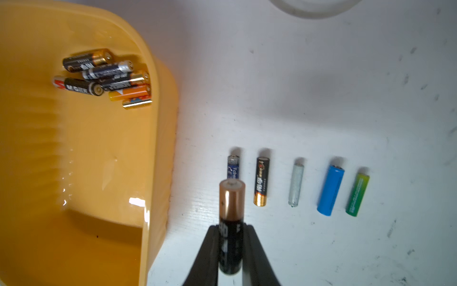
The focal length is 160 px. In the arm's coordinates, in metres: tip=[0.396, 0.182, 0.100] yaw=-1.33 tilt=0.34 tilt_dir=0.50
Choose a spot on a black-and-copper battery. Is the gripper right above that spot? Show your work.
Black-and-copper battery: pixel (232, 187)
Going straight down, the gripper lands at: (229, 233)
Error right in the picture ≈ 0.001 m
Error up in the picture ≈ 0.031 m
Picture right, in the arm's axes = (cos(yaw), sin(yaw)) = (cos(-1.33), sin(-1.33)) = (0.238, -0.971)
Picture up, in the arm's axes = (-sin(yaw), cos(yaw)) = (0.971, 0.238)
Move = error right × picture right + error up × picture up = 0.001 × (0.238, -0.971) + 0.031 × (0.971, 0.238) = (0.030, 0.006) m
Goal = tip + move = (0.396, 0.182) + (0.030, 0.006) = (0.426, 0.188) m
Length of the move = √(0.030² + 0.006²) = 0.031 m
Lined up (within 0.02 m)? 0.031 ≥ 0.02, so no
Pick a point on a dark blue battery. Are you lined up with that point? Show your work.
Dark blue battery: pixel (234, 159)
Going straight down, the gripper lands at: (229, 233)
Error right in the picture ≈ -0.003 m
Error up in the picture ≈ 0.023 m
Picture right, in the arm's axes = (cos(yaw), sin(yaw)) = (cos(-1.33), sin(-1.33)) = (0.238, -0.971)
Picture up, in the arm's axes = (-sin(yaw), cos(yaw)) = (0.971, 0.238)
Move = error right × picture right + error up × picture up = -0.003 × (0.238, -0.971) + 0.023 × (0.971, 0.238) = (0.022, 0.008) m
Goal = tip + move = (0.396, 0.182) + (0.022, 0.008) = (0.418, 0.190) m
Length of the move = √(0.022² + 0.008²) = 0.023 m
Lined up (within 0.02 m)? 0.023 ≥ 0.02, so no
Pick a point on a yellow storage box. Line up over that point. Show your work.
Yellow storage box: pixel (86, 154)
Going straight down, the gripper lands at: (229, 233)
Error right in the picture ≈ -0.180 m
Error up in the picture ≈ 0.022 m
Picture right, in the arm's axes = (cos(yaw), sin(yaw)) = (cos(-1.33), sin(-1.33)) = (0.238, -0.971)
Picture up, in the arm's axes = (-sin(yaw), cos(yaw)) = (0.971, 0.238)
Move = error right × picture right + error up × picture up = -0.180 × (0.238, -0.971) + 0.022 × (0.971, 0.238) = (-0.021, 0.180) m
Goal = tip + move = (0.396, 0.182) + (-0.021, 0.180) = (0.375, 0.362) m
Length of the move = √((-0.021)² + 0.180²) = 0.181 m
Lined up before the move (within 0.02 m)? 0.181 ≥ 0.02, so no
